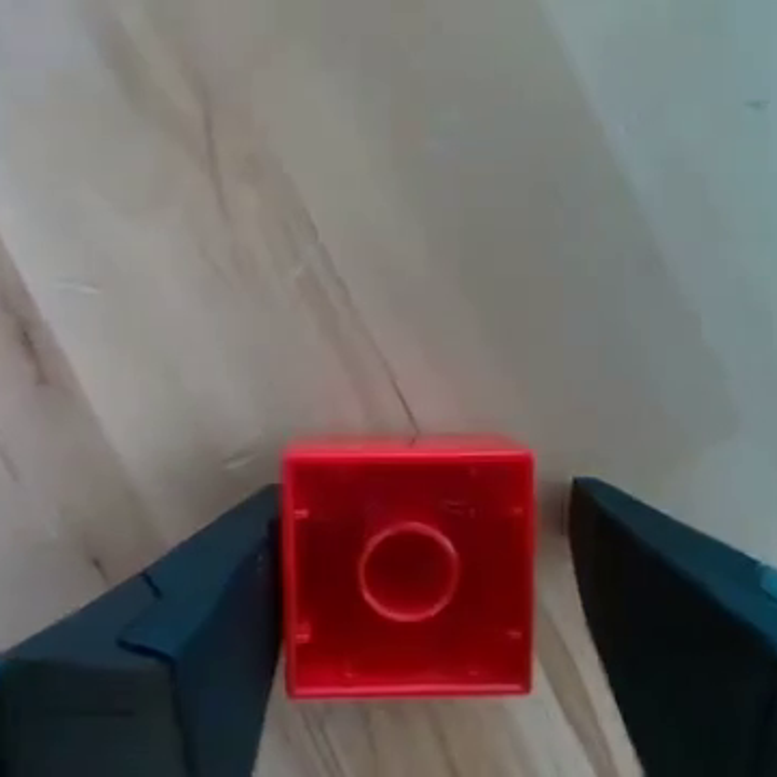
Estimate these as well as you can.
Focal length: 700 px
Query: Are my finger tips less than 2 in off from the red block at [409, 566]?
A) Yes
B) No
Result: A)
